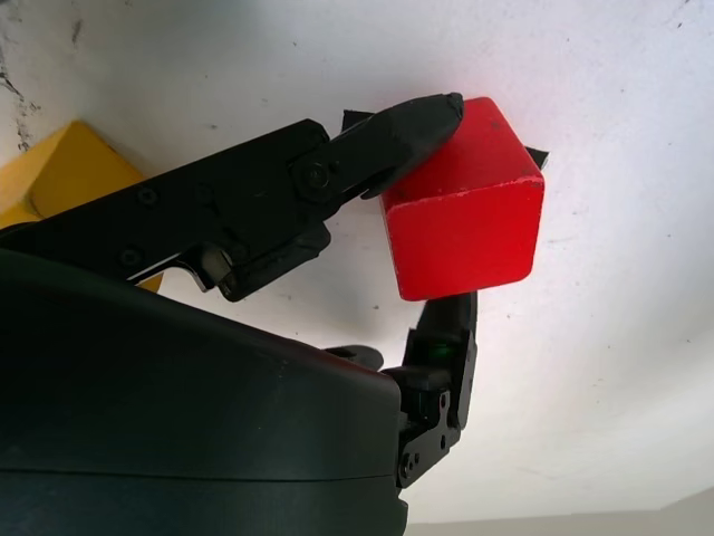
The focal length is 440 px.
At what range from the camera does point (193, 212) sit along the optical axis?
77mm

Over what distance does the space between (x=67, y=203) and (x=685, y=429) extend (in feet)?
1.858

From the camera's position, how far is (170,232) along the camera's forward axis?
2.95 inches

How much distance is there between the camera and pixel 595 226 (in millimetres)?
210

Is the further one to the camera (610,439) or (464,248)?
(610,439)

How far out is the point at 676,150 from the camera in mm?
182

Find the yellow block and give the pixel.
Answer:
[67,168]

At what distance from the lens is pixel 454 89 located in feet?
0.495

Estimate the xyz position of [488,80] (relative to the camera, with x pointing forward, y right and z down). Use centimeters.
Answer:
(15.0, 4.2, -6.5)

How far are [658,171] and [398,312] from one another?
13.9 cm

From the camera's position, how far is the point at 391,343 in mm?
266

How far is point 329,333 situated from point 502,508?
0.527 metres

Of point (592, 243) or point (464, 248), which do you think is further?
point (592, 243)

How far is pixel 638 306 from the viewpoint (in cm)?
26.9

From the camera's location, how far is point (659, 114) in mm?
168

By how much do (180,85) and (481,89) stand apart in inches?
3.95

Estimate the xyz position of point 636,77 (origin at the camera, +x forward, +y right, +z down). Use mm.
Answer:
(156, 97, -69)

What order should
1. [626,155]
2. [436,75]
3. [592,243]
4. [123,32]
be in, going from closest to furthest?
[123,32] < [436,75] < [626,155] < [592,243]
